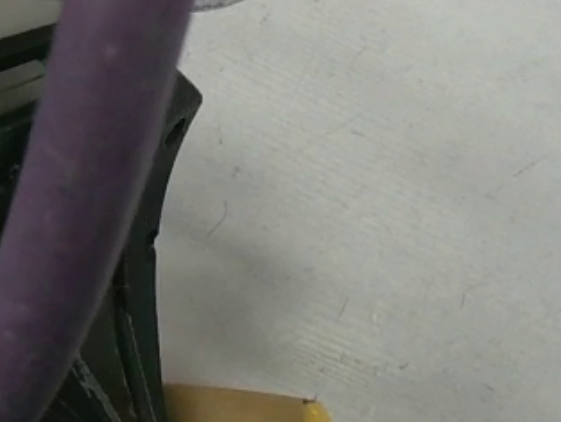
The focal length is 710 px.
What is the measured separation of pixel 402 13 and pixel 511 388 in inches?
6.73

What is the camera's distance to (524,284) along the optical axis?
296 mm

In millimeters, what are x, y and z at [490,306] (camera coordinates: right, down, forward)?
(89, 40, 295)

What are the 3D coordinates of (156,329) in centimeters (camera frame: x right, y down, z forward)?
(-3.5, 3.4, 20.0)

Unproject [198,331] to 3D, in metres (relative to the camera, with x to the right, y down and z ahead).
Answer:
(-0.034, 0.050, 0.295)

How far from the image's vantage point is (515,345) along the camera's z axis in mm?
291

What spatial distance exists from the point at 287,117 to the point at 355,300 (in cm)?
8.5

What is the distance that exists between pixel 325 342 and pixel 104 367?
12.8cm

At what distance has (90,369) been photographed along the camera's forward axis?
18.0 centimetres

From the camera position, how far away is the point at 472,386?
288mm

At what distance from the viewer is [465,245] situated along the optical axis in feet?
0.983

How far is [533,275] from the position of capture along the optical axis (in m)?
0.296

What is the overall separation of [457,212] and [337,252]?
0.055 m

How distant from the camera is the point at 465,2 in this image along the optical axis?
32.0 centimetres

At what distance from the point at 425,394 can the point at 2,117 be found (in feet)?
0.703

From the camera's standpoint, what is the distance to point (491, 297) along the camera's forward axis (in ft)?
0.968

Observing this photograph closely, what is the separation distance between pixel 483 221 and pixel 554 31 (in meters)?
0.095

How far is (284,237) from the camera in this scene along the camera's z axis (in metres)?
0.302
